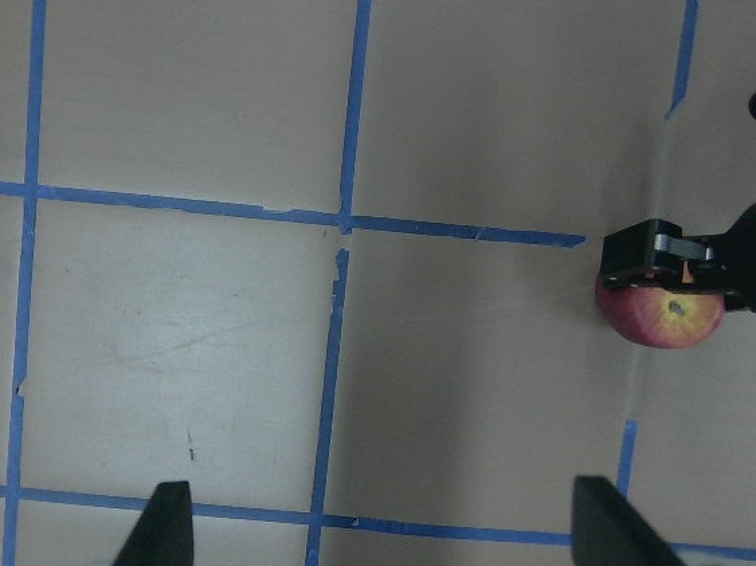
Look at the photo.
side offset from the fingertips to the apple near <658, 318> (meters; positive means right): 0.205
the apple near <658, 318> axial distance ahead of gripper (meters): 0.258
